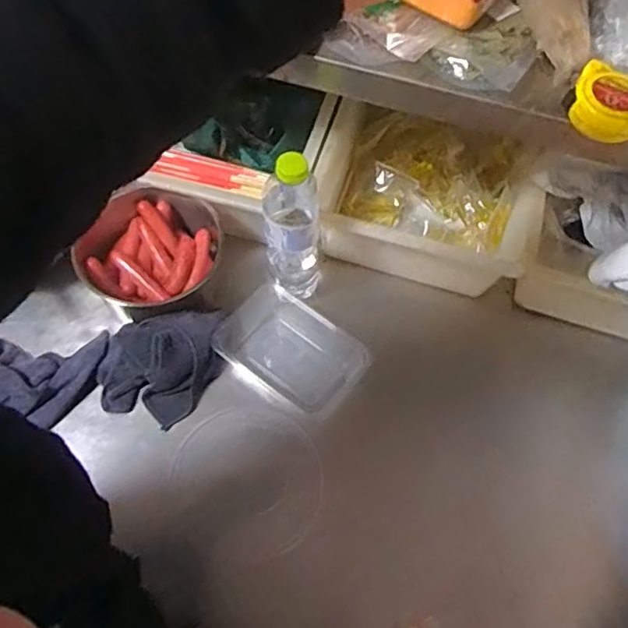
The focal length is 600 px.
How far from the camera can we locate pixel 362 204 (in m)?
0.849

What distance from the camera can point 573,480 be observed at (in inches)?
29.06

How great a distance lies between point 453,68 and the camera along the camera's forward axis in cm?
57.3

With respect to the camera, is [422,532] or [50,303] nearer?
[50,303]

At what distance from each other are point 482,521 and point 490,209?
0.414 metres

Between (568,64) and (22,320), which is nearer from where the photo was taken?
(568,64)

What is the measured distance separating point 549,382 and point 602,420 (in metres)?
0.080

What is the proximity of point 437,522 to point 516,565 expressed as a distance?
112 millimetres

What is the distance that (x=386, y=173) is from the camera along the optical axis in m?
0.854

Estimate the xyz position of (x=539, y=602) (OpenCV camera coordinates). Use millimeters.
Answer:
(252, 322, 675)

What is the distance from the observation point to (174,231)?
0.776 metres

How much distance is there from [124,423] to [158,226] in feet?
0.805

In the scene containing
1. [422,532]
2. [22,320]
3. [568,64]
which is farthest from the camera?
[422,532]

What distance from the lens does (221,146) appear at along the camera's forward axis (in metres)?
0.815

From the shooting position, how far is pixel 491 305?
33.26 inches

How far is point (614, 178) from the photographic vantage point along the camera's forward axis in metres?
0.703

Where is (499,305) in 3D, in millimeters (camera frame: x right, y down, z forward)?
(258, -12, 842)

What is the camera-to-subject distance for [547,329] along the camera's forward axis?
0.812m

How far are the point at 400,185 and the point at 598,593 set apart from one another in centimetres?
55.5

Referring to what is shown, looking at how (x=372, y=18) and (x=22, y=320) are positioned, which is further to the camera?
(x=22, y=320)

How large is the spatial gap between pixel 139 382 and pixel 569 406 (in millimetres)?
537

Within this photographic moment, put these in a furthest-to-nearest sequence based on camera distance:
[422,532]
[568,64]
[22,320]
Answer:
1. [422,532]
2. [22,320]
3. [568,64]

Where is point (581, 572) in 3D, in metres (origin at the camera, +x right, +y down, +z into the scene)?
(0.297, 0.286, 0.670)
